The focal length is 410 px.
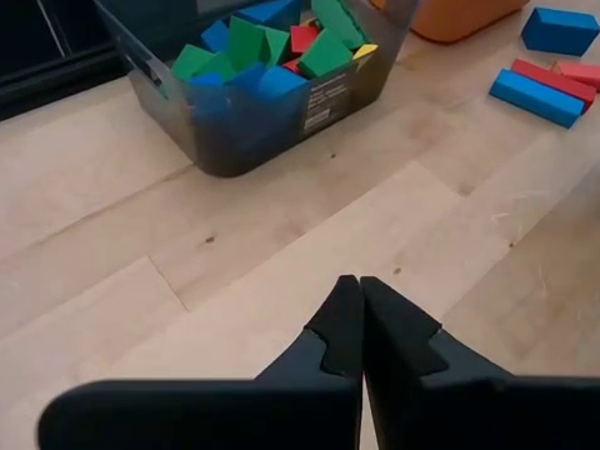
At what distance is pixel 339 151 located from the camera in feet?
1.007

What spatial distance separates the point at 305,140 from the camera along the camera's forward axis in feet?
1.019

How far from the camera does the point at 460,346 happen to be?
6.5cm

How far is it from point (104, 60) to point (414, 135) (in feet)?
0.834

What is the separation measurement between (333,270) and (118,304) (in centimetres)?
12.5

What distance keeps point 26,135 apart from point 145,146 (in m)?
0.085

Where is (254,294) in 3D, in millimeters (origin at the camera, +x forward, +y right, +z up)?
(238, -27, -41)

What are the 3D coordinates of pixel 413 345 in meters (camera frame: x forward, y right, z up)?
(0.066, 0.019, -0.020)

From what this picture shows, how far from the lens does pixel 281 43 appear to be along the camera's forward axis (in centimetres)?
33.1

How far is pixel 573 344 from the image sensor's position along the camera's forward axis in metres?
0.231

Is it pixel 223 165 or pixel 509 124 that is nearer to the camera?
pixel 223 165

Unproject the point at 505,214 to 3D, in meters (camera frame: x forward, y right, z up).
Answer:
(0.284, 0.147, 0.008)

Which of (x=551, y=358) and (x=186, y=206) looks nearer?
(x=551, y=358)

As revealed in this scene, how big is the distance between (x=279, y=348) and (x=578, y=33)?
421 mm

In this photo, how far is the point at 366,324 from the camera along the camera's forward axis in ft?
0.263

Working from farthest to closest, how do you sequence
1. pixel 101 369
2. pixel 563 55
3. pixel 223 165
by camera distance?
pixel 563 55, pixel 223 165, pixel 101 369

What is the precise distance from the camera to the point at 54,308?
22.7 centimetres

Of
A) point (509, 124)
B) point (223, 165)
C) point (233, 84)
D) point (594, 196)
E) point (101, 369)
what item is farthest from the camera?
point (509, 124)

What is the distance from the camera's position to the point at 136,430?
3.5 cm

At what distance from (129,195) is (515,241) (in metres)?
0.262

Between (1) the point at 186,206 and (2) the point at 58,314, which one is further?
(1) the point at 186,206

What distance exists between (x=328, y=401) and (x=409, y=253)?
237 mm

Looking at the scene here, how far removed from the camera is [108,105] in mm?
318
